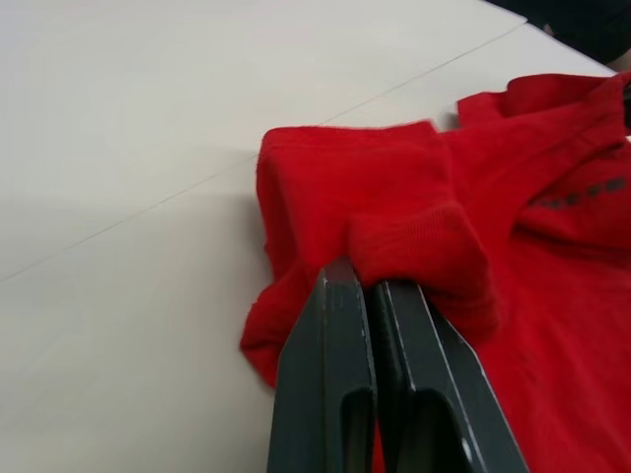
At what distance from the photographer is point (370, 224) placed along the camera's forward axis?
9.4 cm

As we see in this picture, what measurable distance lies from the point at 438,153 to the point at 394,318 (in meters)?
0.095

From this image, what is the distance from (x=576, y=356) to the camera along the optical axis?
0.144m

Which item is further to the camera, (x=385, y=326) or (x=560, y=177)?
(x=560, y=177)

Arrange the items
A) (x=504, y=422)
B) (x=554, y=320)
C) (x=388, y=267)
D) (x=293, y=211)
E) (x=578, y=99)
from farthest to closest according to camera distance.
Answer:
(x=578, y=99)
(x=554, y=320)
(x=293, y=211)
(x=388, y=267)
(x=504, y=422)

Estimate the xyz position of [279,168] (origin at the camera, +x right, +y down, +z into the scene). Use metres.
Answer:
(-0.012, -0.022, 0.124)

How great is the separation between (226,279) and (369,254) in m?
0.066

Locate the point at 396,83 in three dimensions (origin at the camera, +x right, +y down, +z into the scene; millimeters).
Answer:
(56, -106, 268)

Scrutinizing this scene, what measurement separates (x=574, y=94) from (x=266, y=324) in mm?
246

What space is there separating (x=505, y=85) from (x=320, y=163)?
0.869 feet

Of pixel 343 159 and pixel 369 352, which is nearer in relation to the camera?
pixel 369 352

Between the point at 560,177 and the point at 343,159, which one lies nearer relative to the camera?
the point at 343,159

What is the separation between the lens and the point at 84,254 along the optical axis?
0.416 feet

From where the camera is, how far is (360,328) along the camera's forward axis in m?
0.063

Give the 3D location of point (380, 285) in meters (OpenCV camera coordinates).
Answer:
(0.012, 0.009, 0.073)

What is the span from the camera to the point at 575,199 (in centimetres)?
19.9

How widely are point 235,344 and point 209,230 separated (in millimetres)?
47

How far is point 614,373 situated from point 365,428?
13.2 cm

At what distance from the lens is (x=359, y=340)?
6.2cm

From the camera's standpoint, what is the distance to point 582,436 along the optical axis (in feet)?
0.391

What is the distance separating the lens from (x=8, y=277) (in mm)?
116

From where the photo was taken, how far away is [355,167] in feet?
0.422

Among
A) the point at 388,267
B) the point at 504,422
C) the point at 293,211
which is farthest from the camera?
the point at 293,211
